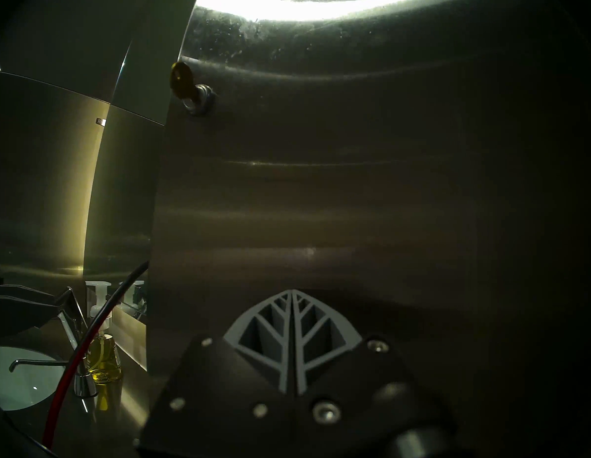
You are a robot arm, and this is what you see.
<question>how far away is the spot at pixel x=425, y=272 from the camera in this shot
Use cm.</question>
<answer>around 12.9 cm</answer>
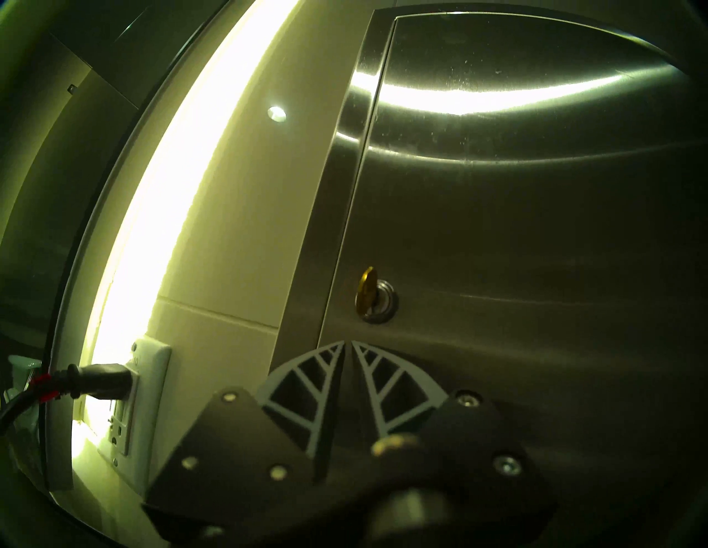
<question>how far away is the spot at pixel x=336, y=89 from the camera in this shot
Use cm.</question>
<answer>around 21.4 cm</answer>
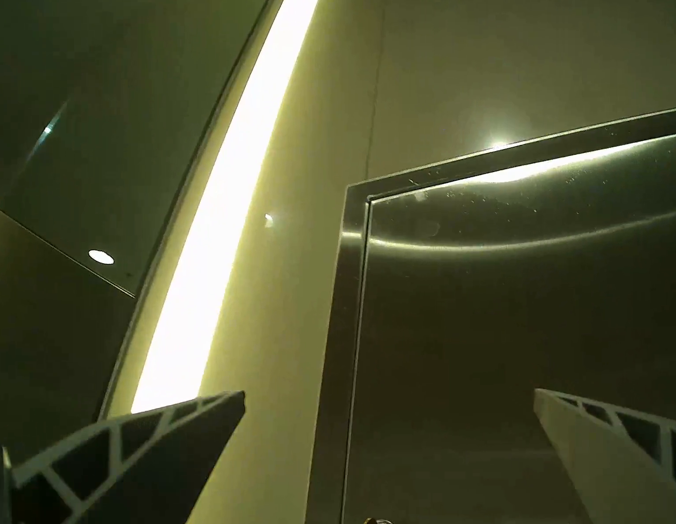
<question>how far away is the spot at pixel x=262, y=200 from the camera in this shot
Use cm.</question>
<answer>around 46.4 cm</answer>
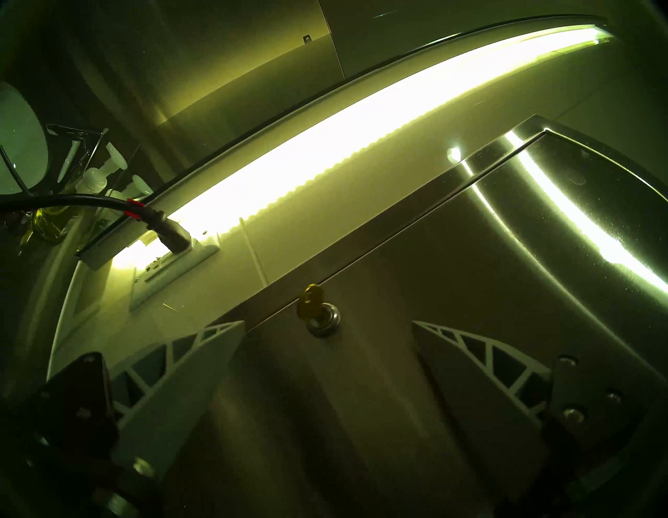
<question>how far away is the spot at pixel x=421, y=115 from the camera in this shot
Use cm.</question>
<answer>around 28.9 cm</answer>
